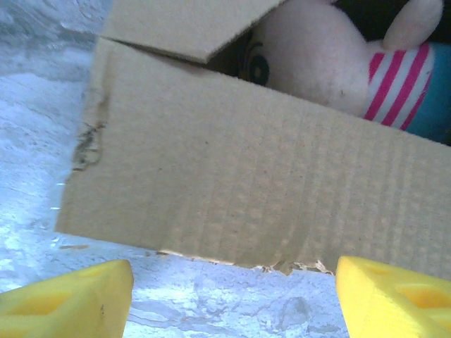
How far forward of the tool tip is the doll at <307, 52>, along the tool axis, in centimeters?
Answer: About 12.1 cm.
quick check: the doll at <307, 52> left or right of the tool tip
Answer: Right, as far as I can tell.
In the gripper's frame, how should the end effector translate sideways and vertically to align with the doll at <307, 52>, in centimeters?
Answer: The gripper should go 4.7 cm to the right and 6.4 cm up.
